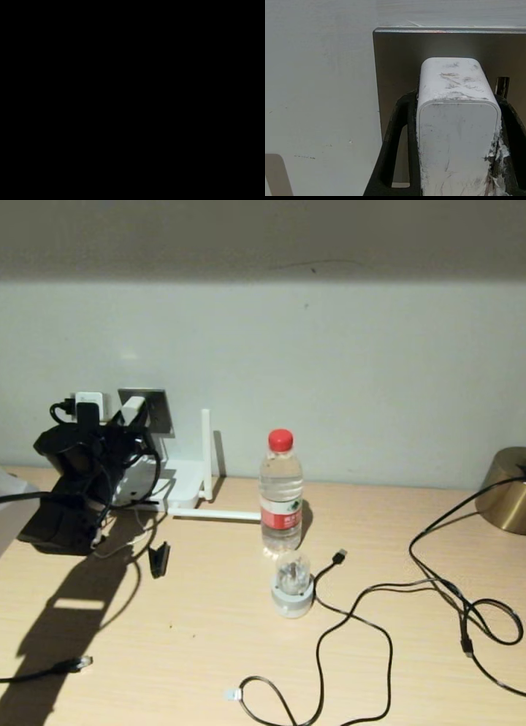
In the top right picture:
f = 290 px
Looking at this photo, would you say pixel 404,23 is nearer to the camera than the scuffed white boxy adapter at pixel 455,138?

No.

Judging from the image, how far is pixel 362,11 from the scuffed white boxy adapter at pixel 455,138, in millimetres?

79

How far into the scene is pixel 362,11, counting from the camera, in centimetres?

14.2

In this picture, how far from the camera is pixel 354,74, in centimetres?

15.6

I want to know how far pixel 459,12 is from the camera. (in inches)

5.4

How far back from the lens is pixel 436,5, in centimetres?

13.6

